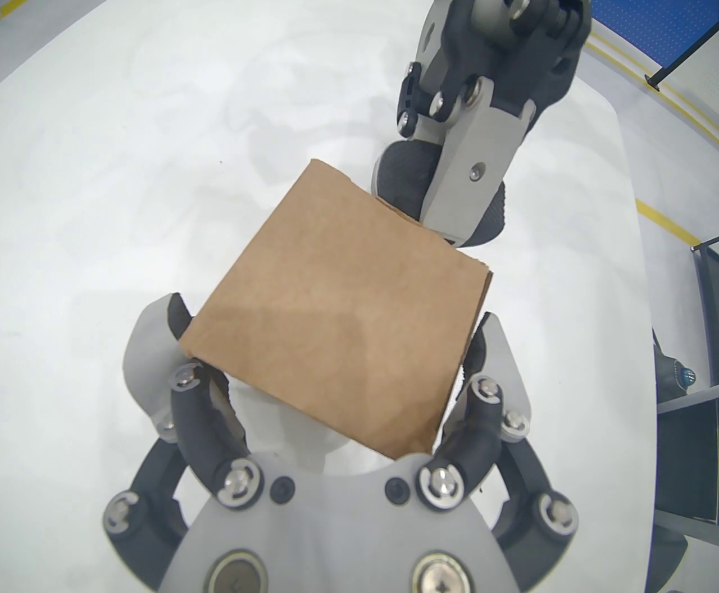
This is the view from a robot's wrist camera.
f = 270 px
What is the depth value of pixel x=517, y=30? 2.6 inches
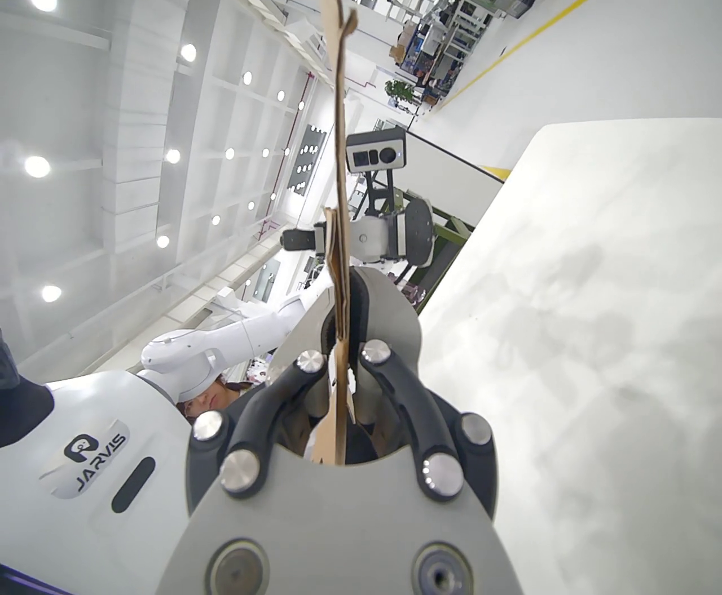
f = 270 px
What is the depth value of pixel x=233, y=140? 207.0 inches
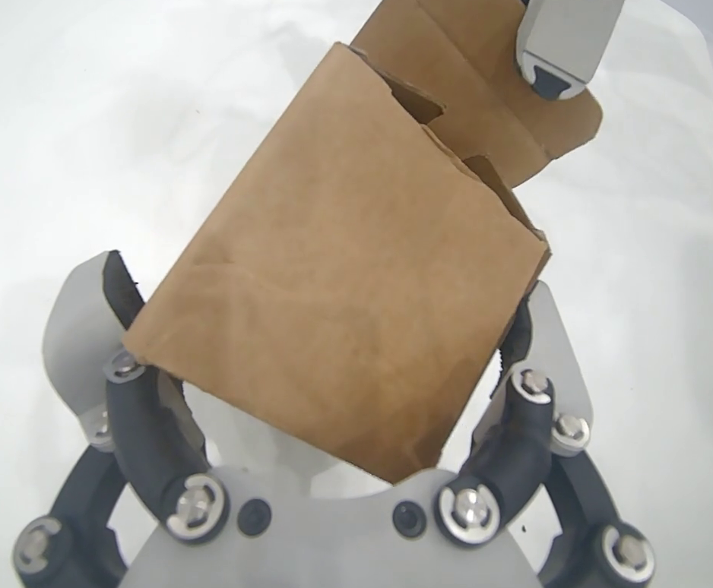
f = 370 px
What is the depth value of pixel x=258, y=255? 3.4 inches
